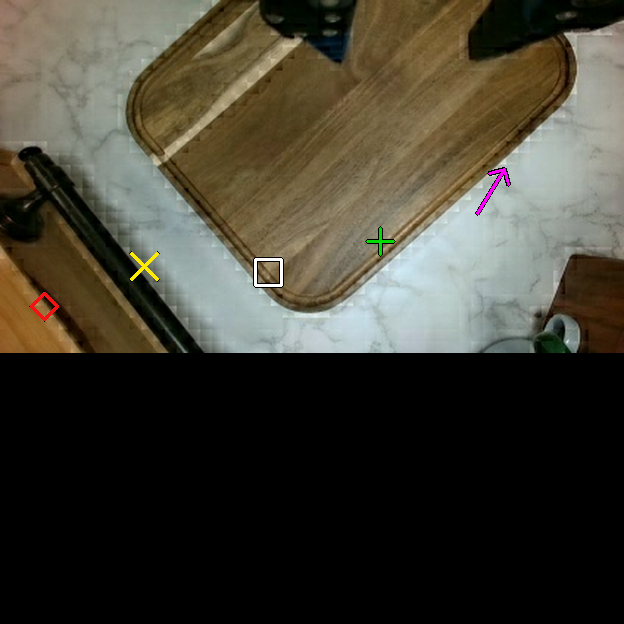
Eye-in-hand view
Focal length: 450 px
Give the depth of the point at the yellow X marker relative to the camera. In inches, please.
~18.3 in
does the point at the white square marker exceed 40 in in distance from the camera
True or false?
false
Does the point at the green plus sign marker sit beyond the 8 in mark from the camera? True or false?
true
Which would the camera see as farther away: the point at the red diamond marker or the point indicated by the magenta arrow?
the point indicated by the magenta arrow
